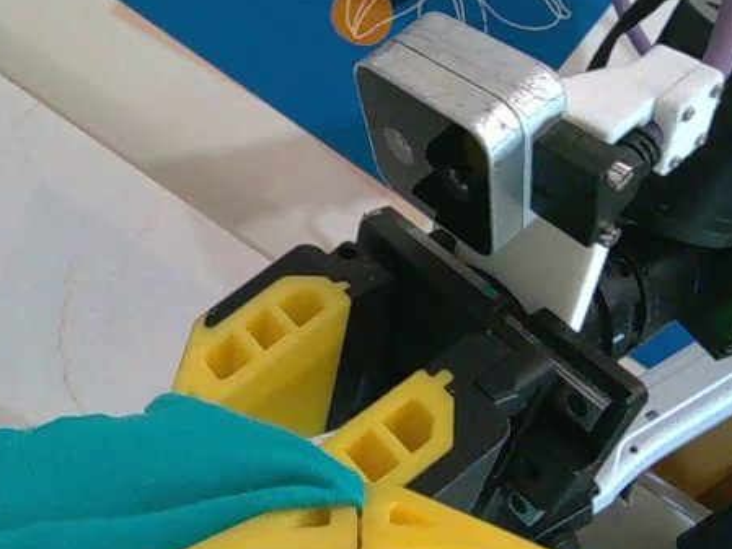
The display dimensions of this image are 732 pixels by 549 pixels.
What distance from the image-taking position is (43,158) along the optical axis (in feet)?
1.975

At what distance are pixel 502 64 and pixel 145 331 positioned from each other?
1.465ft

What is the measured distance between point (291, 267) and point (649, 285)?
0.120 meters

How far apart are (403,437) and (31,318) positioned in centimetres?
40.1

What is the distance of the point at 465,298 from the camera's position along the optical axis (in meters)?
0.167

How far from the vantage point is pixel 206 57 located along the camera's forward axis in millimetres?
670

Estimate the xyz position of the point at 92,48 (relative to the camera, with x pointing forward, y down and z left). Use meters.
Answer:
(0.681, -0.244, 0.295)

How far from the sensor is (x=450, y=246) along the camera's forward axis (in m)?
0.189

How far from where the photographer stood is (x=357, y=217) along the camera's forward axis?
725 mm

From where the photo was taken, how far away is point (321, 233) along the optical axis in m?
0.739

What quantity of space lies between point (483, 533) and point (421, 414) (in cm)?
6.9

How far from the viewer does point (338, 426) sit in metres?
0.200

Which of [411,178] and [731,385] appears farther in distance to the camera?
[731,385]

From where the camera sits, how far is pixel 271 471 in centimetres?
8.6

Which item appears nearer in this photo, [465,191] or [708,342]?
[465,191]

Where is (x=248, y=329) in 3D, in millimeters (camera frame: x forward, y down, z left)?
(165, 14, 30)

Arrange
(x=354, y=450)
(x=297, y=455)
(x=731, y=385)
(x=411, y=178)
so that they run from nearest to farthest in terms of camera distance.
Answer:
1. (x=297, y=455)
2. (x=354, y=450)
3. (x=411, y=178)
4. (x=731, y=385)

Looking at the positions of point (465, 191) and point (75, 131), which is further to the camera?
point (75, 131)

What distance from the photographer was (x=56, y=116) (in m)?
0.664

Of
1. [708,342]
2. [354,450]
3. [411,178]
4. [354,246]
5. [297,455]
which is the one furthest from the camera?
[708,342]

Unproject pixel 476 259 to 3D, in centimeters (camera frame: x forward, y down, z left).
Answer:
(18.6, -0.4, -3.2)

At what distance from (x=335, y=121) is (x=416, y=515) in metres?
0.631

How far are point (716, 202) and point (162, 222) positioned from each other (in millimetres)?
545
